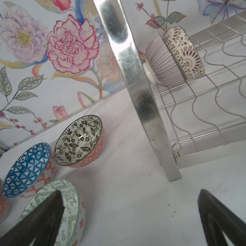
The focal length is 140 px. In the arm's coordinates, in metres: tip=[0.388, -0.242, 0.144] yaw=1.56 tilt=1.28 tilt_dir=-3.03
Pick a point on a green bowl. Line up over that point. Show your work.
Green bowl: pixel (72, 204)
Going straight down, the gripper lands at: (167, 232)
Error right in the picture ≈ -0.159 m
Error up in the picture ≈ 0.044 m
Picture right, in the arm's axes = (cos(yaw), sin(yaw)) = (cos(1.56), sin(1.56)) = (0.011, 1.000)
Picture up, in the arm's axes = (-sin(yaw), cos(yaw)) = (-1.000, 0.011)
Move = error right × picture right + error up × picture up = -0.159 × (0.011, 1.000) + 0.044 × (-1.000, 0.011) = (-0.046, -0.159) m
Target = tip + move = (0.388, -0.242) + (-0.046, -0.159) = (0.342, -0.401) m
Distance to move = √((-0.046)² + (-0.159)²) = 0.166 m
Lined up before the move (within 0.02 m)? 0.166 ≥ 0.02, so no
